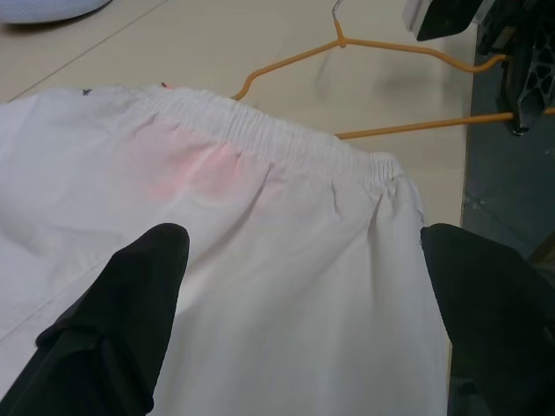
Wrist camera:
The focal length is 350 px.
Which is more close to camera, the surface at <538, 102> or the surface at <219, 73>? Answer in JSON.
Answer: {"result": "surface at <538, 102>"}
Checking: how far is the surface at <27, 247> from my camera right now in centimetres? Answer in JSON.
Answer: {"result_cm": 18.9}
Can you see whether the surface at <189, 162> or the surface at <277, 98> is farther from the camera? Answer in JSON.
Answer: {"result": "surface at <277, 98>"}
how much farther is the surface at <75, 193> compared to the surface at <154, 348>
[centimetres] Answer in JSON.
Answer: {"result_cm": 14.0}
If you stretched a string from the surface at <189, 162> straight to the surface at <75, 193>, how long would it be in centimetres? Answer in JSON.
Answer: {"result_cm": 7.2}
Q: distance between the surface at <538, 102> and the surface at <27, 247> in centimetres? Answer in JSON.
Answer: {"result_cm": 30.7}
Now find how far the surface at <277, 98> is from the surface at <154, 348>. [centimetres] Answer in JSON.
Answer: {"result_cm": 24.3}
